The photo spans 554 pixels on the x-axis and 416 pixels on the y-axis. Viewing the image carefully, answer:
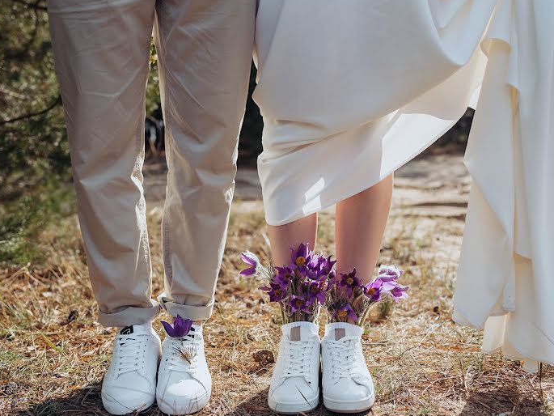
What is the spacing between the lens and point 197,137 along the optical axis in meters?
1.30

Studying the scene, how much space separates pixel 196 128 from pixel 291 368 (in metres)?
0.55

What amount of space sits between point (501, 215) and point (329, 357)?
1.54 feet

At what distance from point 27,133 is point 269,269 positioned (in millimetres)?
1333

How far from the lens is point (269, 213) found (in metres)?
1.37

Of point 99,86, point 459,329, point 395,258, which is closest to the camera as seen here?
point 99,86

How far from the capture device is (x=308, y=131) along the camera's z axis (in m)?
1.30

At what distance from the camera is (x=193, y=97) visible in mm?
1268

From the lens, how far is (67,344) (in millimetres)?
1671

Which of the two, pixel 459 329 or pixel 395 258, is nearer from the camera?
pixel 459 329

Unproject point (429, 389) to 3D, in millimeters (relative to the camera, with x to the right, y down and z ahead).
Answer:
(346, 414, 1403)

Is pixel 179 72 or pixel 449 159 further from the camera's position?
pixel 449 159

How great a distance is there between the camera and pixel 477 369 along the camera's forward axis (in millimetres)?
1491

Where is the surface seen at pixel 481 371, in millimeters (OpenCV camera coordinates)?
(489, 390, 1480)

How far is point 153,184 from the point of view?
3.94m

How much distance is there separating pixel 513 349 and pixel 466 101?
559 mm

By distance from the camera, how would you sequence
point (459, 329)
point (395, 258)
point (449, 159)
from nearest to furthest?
point (459, 329)
point (395, 258)
point (449, 159)

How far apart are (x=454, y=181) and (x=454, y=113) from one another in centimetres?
264

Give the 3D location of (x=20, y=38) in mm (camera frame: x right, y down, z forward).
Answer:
(-1096, -725, 2596)

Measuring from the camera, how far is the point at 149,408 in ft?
4.30

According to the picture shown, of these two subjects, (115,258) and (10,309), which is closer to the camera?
(115,258)

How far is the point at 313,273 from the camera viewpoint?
1.34m

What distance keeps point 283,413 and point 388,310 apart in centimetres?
69
